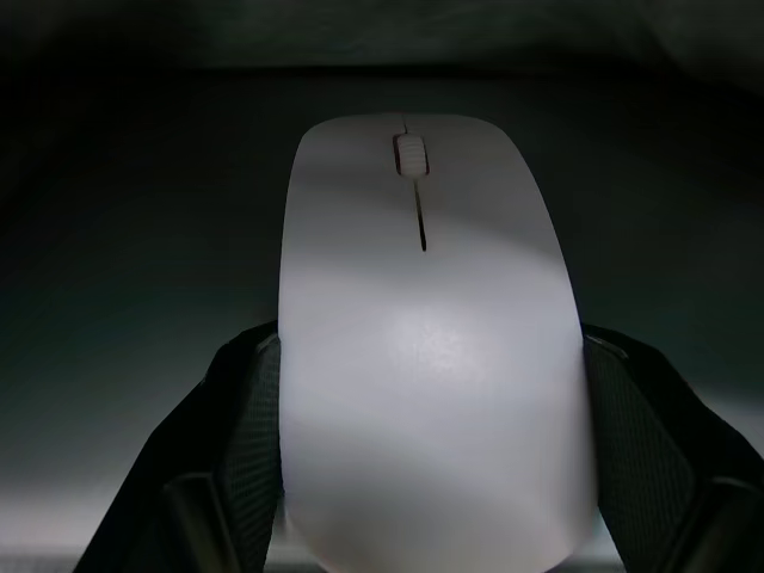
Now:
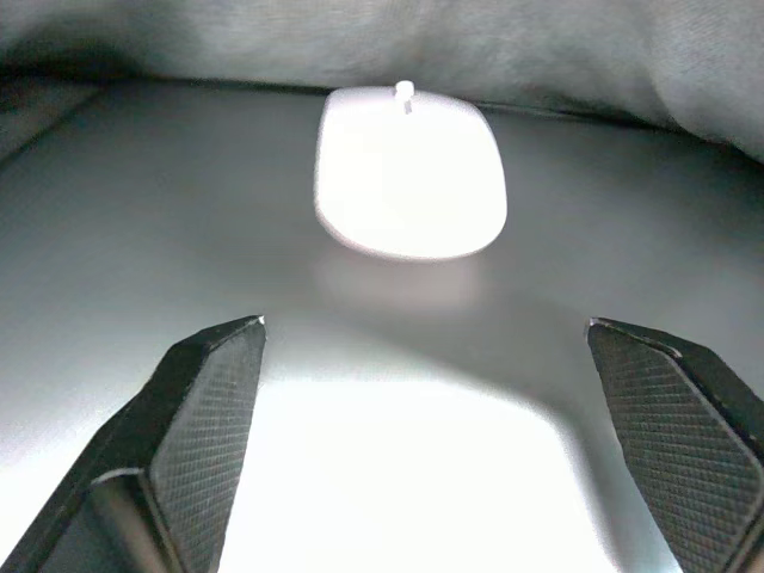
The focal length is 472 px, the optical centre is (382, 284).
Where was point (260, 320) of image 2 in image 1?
moved
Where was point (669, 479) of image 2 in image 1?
on the gripper
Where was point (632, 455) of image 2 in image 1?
on the gripper
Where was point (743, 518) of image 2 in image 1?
on the gripper
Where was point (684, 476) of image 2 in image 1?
on the gripper
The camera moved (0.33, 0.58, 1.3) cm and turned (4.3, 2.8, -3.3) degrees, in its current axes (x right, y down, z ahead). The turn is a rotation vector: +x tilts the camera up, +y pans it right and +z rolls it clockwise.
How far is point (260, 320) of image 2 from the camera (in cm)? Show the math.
In image 1: it moved, so can't triangulate
Estimated depth ≈ 8.6 cm
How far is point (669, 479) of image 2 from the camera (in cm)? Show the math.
In image 1: it moves with the camera, so can't triangulate
Estimated depth ≈ 7.0 cm
